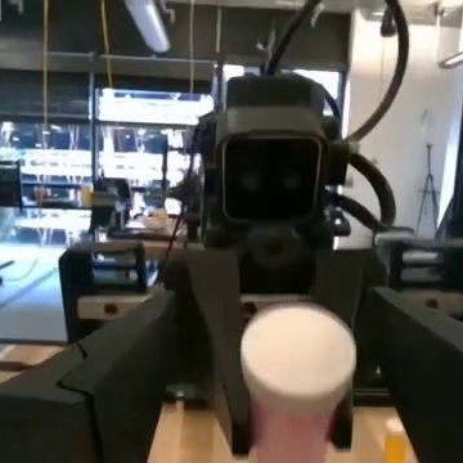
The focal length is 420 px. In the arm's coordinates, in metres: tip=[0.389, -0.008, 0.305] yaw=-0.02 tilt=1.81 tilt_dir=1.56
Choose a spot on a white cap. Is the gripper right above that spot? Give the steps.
White cap: at (297, 340)
Where the gripper would land: (264, 407)
Error right in the picture ≈ 0.005 m
Error up in the picture ≈ -0.014 m (measured in the arm's xy plane; from this camera angle, the point appears above the landing spot)
Picture right, in the arm's axes = (cos(yaw), sin(yaw)) = (cos(-0.02), sin(-0.02)) = (1.000, -0.020)
Picture up, in the arm's axes = (-sin(yaw), cos(yaw)) = (0.020, 1.000)
Move = error right × picture right + error up × picture up = 0.005 × (1.000, -0.020) + (-0.014) × (0.020, 1.000) = (0.005, -0.014) m
Goal = tip + move = (0.389, -0.008) + (0.005, -0.014) = (0.394, -0.022) m
Length of the move = √(0.005² + (-0.014)²) = 0.015 m
Lined up (within 0.02 m)? 0.015 < 0.02, so yes
